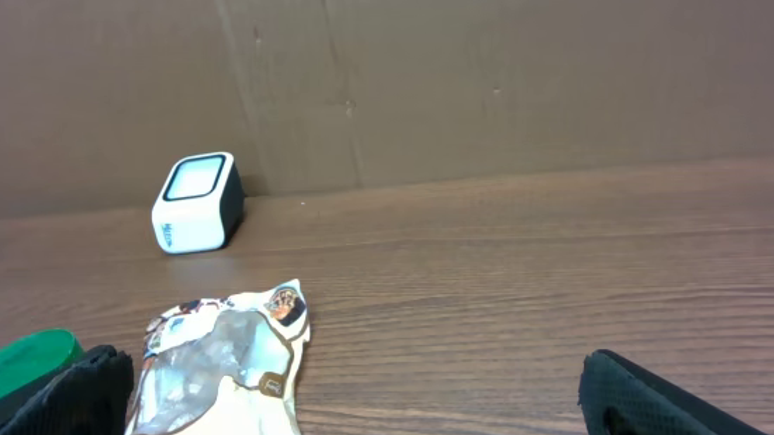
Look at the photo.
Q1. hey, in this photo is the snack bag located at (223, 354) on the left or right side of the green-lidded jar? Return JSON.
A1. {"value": "right"}

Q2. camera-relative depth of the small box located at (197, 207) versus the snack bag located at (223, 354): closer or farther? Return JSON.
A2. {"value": "farther"}

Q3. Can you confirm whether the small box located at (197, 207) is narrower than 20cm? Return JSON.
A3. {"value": true}

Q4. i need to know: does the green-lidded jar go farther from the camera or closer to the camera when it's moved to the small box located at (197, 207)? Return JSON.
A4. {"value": "farther"}

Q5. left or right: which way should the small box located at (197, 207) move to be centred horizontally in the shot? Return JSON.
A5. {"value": "right"}

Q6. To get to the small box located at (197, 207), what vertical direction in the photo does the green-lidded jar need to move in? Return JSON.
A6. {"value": "up"}

